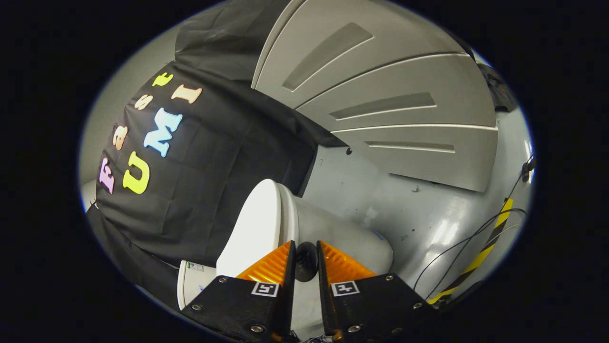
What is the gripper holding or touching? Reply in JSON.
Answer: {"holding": "unclear", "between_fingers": "small dark round object"}
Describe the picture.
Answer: A fisheye view shows a gripper with orange and black fingers in front of a rounded white object, with a grey panelled unit on the right and black cloth bearing colourful letters on the left.
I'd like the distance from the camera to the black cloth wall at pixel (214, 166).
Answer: 91.6 centimeters
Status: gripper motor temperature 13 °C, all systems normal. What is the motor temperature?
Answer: The gripper motor temperature is 13 °C.
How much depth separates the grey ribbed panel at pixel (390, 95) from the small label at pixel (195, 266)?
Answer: 18.6 centimeters
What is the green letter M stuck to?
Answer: The M is blue; it's on black cloth.
